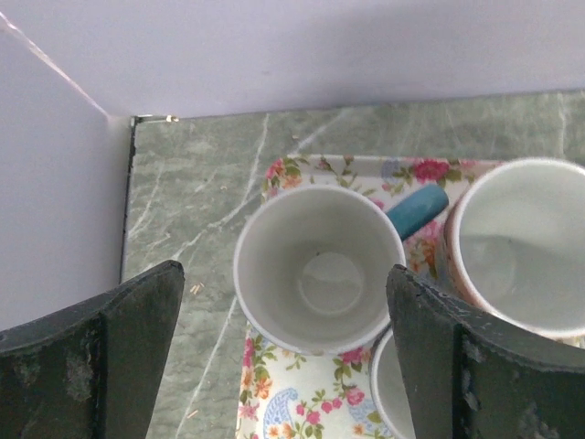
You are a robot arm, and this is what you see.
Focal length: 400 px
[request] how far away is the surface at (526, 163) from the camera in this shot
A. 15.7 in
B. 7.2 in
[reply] B
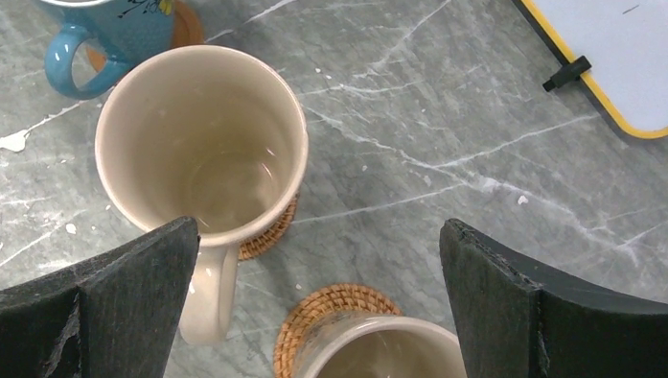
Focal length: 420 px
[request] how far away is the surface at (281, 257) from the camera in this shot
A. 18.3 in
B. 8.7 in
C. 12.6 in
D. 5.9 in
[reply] C
